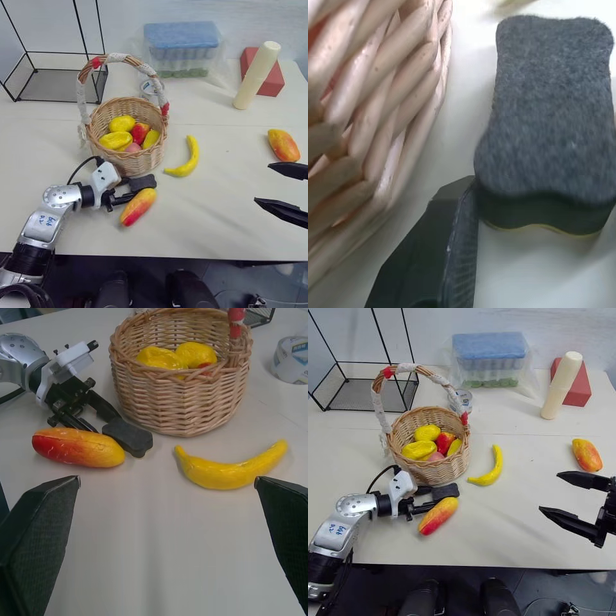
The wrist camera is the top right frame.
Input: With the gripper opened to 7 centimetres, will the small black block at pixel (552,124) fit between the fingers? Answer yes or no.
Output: yes
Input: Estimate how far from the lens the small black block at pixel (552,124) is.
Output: Somewhere near 9.2 centimetres.
